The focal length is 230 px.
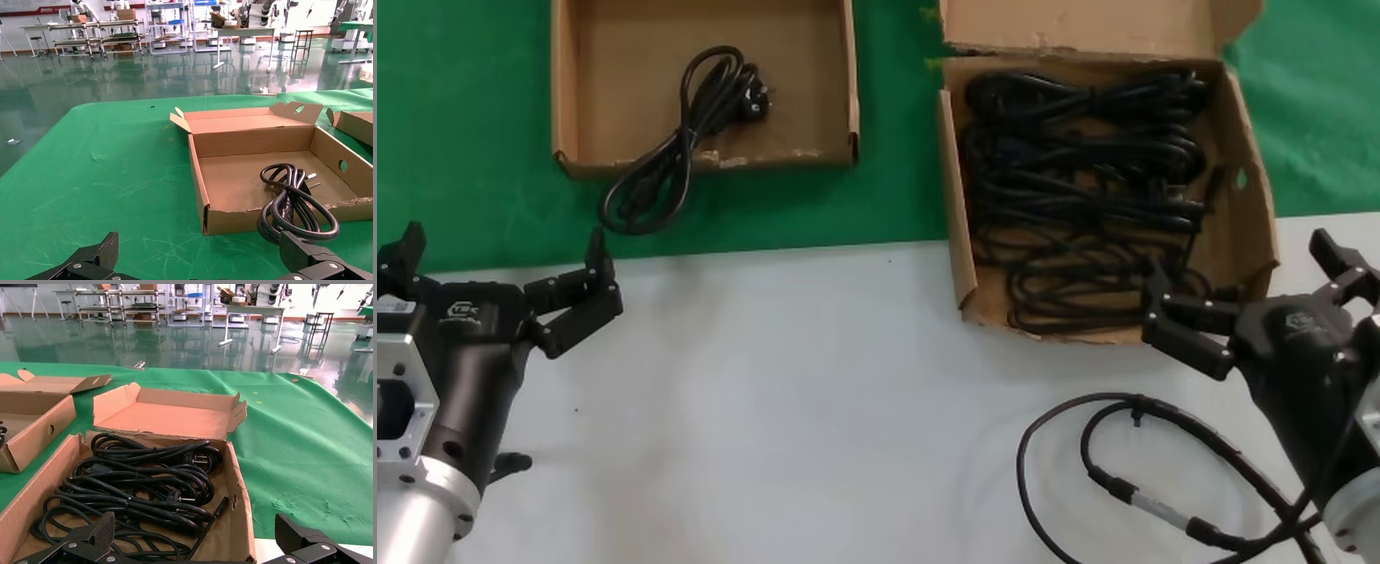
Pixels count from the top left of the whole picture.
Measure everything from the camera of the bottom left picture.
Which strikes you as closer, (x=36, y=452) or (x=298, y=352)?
(x=36, y=452)

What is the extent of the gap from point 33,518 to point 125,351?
3160 millimetres

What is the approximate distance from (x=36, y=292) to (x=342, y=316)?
233.87 inches

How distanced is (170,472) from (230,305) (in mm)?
3083

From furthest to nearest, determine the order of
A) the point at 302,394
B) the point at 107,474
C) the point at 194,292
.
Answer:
the point at 194,292
the point at 302,394
the point at 107,474

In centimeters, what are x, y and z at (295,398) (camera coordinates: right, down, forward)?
(26.0, -6.5, 54.6)

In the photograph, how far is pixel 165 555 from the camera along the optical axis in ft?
0.718

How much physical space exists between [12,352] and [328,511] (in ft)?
13.042

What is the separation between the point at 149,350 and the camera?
3.171m

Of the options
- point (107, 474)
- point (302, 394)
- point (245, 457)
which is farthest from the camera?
point (302, 394)

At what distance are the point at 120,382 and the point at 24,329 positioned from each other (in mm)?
4827

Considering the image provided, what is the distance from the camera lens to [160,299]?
13.957 feet

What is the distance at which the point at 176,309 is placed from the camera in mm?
4213

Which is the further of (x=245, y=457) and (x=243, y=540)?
(x=245, y=457)

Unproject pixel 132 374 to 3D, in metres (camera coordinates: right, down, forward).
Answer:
(-0.165, -0.149, 0.676)

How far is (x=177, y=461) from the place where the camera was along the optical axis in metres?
0.320

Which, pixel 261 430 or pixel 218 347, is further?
pixel 218 347

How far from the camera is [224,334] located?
3759 mm

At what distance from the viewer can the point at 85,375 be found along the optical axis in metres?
0.682

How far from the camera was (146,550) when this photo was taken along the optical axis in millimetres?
233

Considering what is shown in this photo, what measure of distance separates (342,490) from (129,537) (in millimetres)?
280

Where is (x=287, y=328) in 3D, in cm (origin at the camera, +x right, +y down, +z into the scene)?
(175.3, -167.9, 394.6)

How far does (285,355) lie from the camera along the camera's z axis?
9.668 ft
